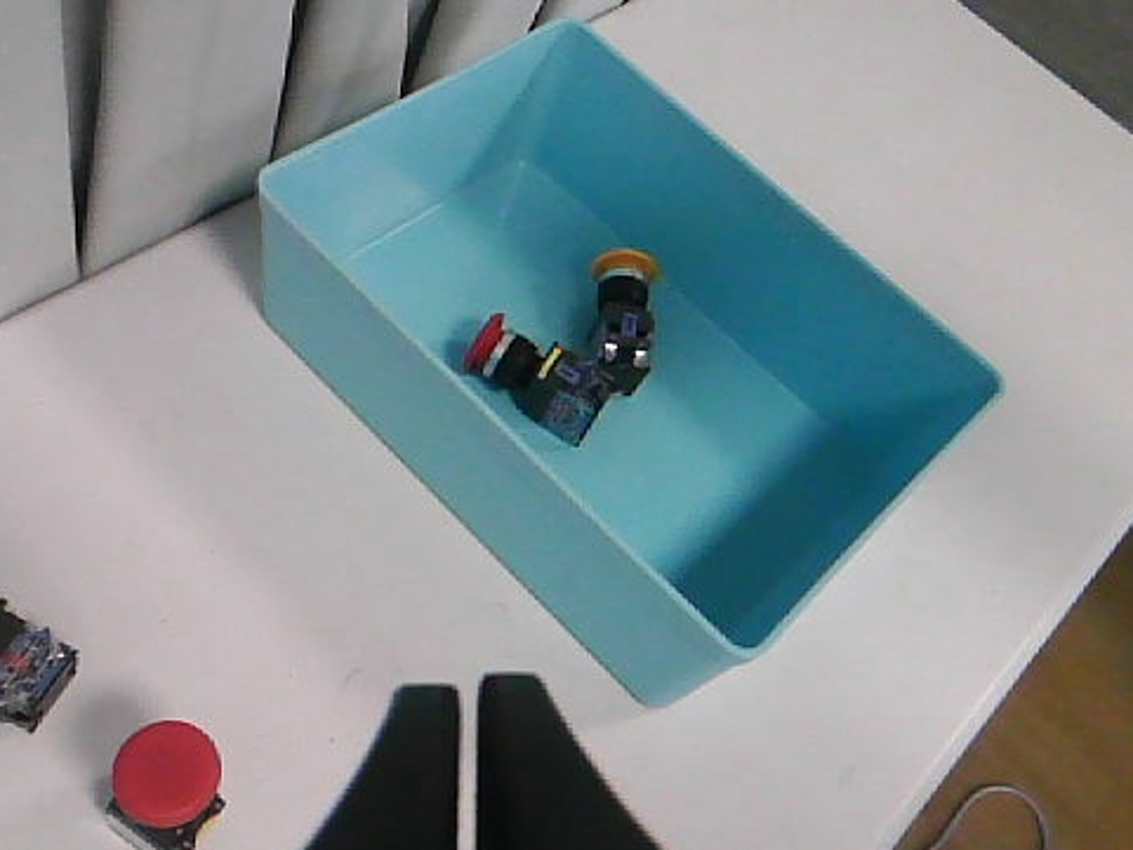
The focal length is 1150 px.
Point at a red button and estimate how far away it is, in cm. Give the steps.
Location: (163, 773)
Edge pixels: (114, 774), (220, 774)
Apparent size = 220 - 114 = 106 px
Real size ≈ 3.6 cm
Distance from the camera = focal length * real size / apparent size = 1150 * 3.6 / 106 = 39.1 cm
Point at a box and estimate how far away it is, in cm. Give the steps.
Location: (804, 392)
Edge pixels: (437, 492), (743, 159)
Apparent size = sqrt((743 - 437)^2 + (492 - 159)^2) = 452 px
Real size ≈ 24.5 cm
Distance from the camera = focal length * real size / apparent size = 1150 * 24.5 / 452 = 62.3 cm
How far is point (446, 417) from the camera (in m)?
0.525
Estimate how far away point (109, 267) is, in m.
0.608
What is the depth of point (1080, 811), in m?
1.401
